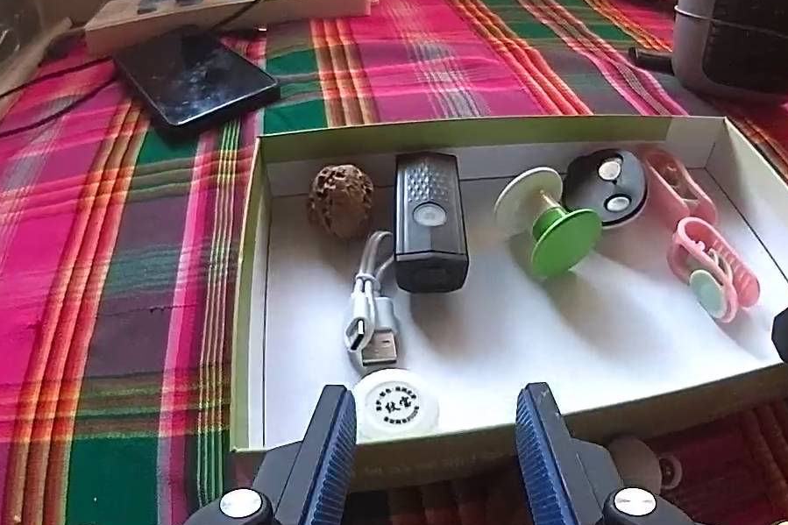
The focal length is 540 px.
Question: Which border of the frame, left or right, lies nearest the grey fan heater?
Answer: Right.

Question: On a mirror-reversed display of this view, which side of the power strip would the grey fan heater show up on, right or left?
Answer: Left.

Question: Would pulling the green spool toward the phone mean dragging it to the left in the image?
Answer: Yes.

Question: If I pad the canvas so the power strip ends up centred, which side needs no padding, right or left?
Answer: Right.

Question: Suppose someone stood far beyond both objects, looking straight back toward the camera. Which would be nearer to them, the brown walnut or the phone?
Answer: The phone.

